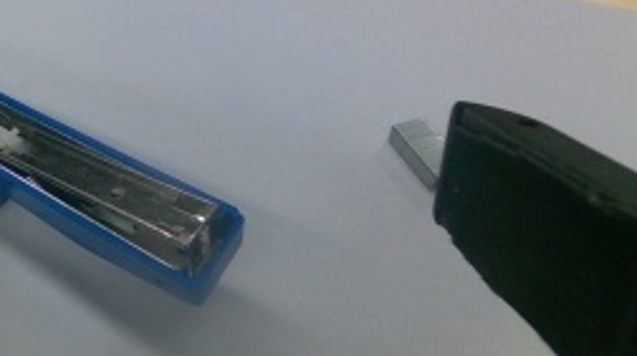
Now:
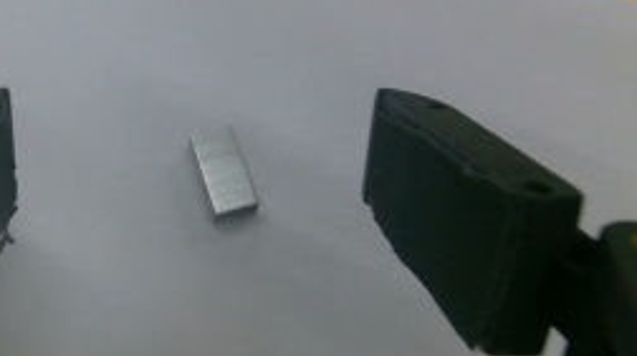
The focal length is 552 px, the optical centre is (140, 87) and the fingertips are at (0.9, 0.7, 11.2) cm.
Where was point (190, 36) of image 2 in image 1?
[363, 64]
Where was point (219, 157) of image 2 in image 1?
[422, 137]
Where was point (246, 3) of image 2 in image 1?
[401, 42]
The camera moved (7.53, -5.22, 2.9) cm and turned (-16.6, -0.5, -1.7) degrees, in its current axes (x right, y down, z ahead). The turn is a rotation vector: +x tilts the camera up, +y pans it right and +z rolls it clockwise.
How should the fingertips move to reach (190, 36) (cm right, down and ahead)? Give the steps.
In image 1: (363, 64)
Lens distortion: small
With the camera's turn undone = (363, 64) rotated by (16.6, 0.5, 1.7) degrees = (384, -96)
Disparity in x = 384 - 190 = 194 px
Pixels from centre = 384 - 140 = 244 px
Depth = (focal length × move right - pixels from centre × move ahead) / disparity = (552 × 7.53 - 244 × 2.9) / 194 = (4156.56 - 707.6) / 194 = 3448.96 / 194 = 17.8 cm
Right of the camera = (x - centre x) × depth / focal length = (190 - 140) × 17.8 / 552 = 1.6 cm
Down from the camera = (y - centre y) × depth / focal length = (36 - 87) × 17.8 / 552 = -1.6 cm
Offset = (right, down, depth) - fingertips = (1.6, -1.6, 17.8) - (0.9, 0.7, 11.2) = (0.7, -2.3, 6.6) cm
Between the fingers? no
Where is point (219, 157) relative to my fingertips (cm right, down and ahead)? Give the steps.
In image 1: (422, 137)
Lens distortion: small
With the camera's turn undone = (422, 137) rotated by (16.6, 0.5, 1.7) degrees = (433, -16)
Disparity in x = 433 - 219 = 214 px
Pixels from centre = 433 - 140 = 293 px
Depth = (focal length × move right - pixels from centre × move ahead) / disparity = (552 × 7.53 - 293 × 2.9) / 214 = (4156.56 - 849.7) / 214 = 3306.86 / 214 = 15.5 cm
Right of the camera = (x - centre x) × depth / focal length = (219 - 140) × 15.5 / 552 = 2.2 cm
Down from the camera = (y - centre y) × depth / focal length = (157 - 87) × 15.5 / 552 = 2.0 cm
Offset = (right, down, depth) - fingertips = (2.2, 2.0, 15.5) - (0.9, 0.7, 11.2) = (1.3, 1.3, 4.3) cm
Between the fingers? no
